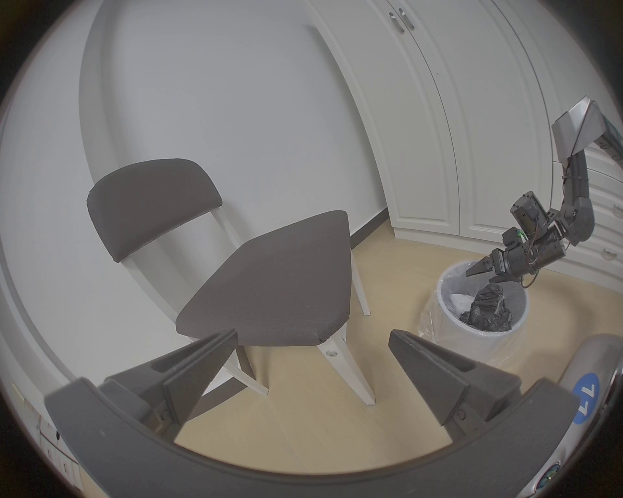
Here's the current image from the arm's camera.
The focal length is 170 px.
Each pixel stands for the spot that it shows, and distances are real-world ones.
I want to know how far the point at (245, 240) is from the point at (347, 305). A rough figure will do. Approximately 64 cm.
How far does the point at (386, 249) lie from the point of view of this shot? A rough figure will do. Estimated at 95 cm.
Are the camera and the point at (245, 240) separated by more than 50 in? No
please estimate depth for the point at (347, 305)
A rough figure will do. About 18 cm from the camera.
